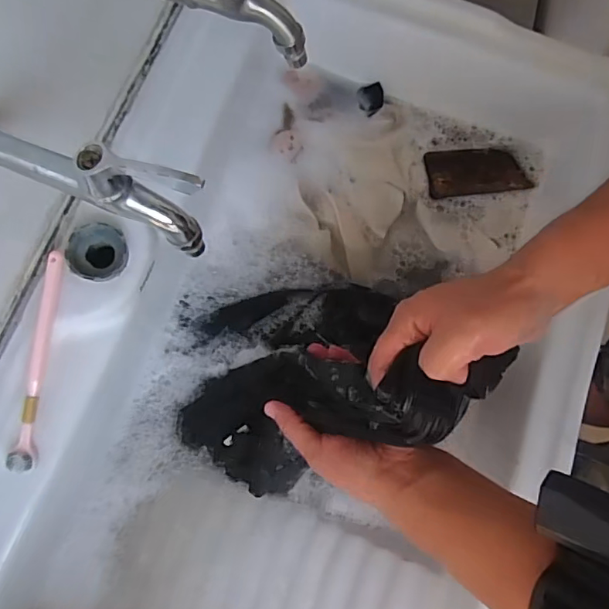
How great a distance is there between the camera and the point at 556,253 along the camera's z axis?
319mm

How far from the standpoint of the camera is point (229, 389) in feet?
1.766

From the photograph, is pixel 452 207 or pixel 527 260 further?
pixel 452 207

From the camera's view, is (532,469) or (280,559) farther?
(280,559)

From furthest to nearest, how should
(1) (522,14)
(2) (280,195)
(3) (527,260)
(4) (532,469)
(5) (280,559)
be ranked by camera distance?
(1) (522,14)
(2) (280,195)
(5) (280,559)
(4) (532,469)
(3) (527,260)

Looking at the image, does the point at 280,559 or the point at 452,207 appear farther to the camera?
the point at 452,207

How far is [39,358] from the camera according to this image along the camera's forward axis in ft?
1.437

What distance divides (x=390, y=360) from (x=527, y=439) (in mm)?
225

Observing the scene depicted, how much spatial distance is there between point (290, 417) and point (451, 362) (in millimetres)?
173

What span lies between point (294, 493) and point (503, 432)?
220 millimetres

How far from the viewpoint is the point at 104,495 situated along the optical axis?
53.4 centimetres

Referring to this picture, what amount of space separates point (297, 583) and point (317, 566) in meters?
0.025

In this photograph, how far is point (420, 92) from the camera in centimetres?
62.6

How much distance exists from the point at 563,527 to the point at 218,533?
0.359 metres

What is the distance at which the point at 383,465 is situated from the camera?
1.286ft

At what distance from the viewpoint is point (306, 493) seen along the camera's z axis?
1.781ft

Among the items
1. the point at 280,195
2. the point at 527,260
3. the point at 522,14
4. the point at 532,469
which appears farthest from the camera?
the point at 522,14

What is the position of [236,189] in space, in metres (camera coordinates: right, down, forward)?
(-0.080, -0.136, 0.598)

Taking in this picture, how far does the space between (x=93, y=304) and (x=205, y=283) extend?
0.148 meters

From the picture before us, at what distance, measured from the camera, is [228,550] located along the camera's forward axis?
0.531 meters

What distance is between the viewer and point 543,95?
57.9 centimetres

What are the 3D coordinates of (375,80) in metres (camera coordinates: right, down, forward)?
(0.090, -0.282, 0.631)

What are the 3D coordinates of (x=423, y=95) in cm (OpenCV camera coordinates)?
(14.8, -26.2, 62.9)
